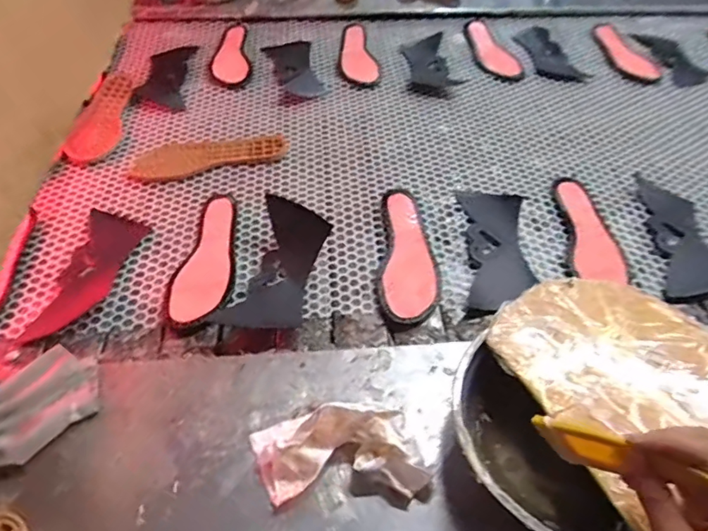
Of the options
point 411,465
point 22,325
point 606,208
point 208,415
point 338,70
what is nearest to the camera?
point 411,465

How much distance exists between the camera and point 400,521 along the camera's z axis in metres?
0.435

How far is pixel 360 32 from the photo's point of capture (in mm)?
1048

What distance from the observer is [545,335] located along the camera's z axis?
18.74 inches

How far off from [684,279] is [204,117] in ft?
2.500

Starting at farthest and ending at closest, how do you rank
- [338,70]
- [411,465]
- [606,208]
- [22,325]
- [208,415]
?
[338,70] → [606,208] → [22,325] → [208,415] → [411,465]

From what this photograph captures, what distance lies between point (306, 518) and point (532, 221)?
0.487 m

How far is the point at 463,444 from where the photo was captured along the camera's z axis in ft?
1.354

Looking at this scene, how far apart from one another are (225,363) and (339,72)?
64.5cm

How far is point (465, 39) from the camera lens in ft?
3.465

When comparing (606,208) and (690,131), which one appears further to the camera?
(690,131)

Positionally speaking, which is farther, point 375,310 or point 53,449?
point 375,310

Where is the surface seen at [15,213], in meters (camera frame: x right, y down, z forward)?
(-0.331, -0.051, 0.499)

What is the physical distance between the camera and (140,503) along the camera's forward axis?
1.448 ft

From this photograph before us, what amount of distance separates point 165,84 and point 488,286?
706 millimetres

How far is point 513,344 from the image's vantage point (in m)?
0.474

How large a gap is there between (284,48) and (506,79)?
0.439 metres

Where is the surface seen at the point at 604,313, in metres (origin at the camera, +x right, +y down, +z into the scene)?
(0.244, 0.046, 0.497)

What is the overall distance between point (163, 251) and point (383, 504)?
1.407 feet

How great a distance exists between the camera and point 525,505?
17.33 inches

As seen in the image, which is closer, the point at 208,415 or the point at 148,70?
the point at 208,415

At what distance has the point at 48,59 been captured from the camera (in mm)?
599

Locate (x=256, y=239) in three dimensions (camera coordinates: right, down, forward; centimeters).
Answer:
(-13.2, -3.5, 68.9)
